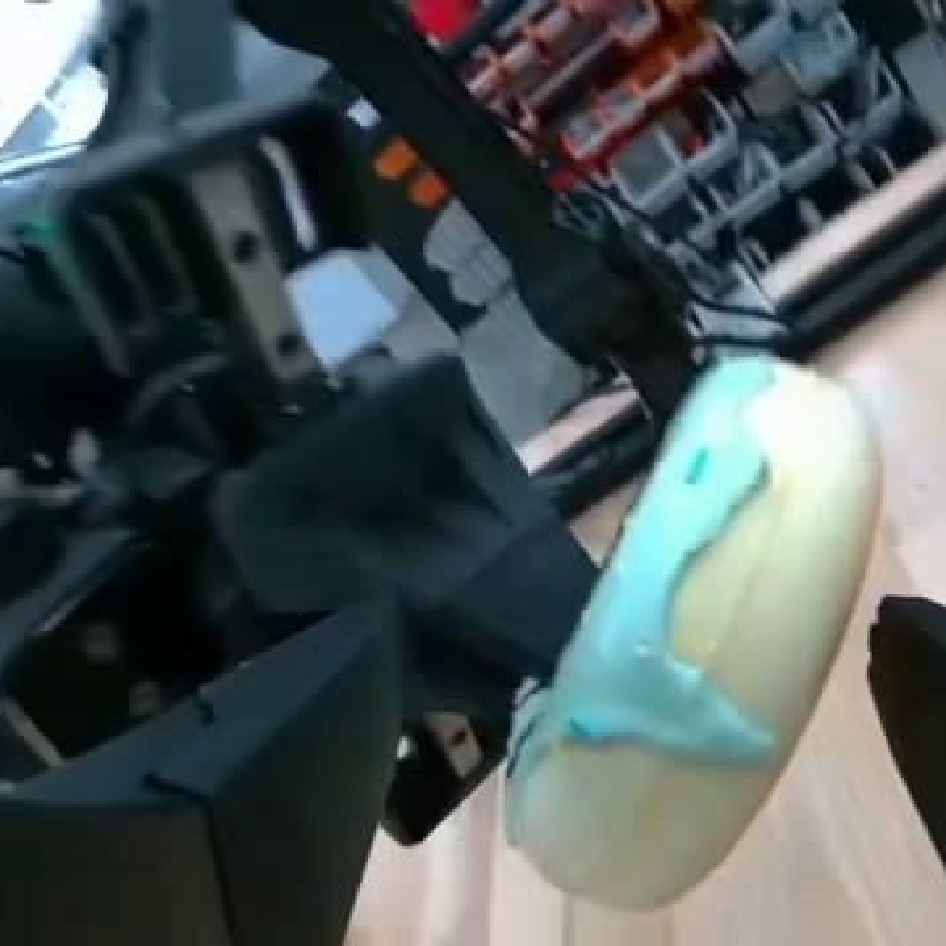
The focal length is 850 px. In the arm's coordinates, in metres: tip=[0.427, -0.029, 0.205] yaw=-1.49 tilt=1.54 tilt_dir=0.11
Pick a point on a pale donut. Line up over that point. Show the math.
Pale donut: pixel (658, 734)
Where the gripper would land: below the image
Offset right in the image: about -0.004 m
Offset up in the image: about -0.011 m (measured parallel to the ground, though from here the point appears above the landing spot)
Image right, in the arm's axes = (cos(yaw), sin(yaw)) = (cos(-1.49), sin(-1.49)) = (0.081, -0.997)
Image up, in the arm's axes = (-sin(yaw), cos(yaw)) = (0.997, 0.081)
Move = offset right * image right + offset up * image up = -0.004 * (0.081, -0.997) + (-0.011) * (0.997, 0.081) = (-0.011, 0.003) m
Goal = tip + move = (0.427, -0.029) + (-0.011, 0.003) = (0.416, -0.026) m
Length of the move = sqrt((-0.011)^2 + 0.003^2) = 0.011 m
Already lined up (within 0.02 m)? 0.011 < 0.02, so yes
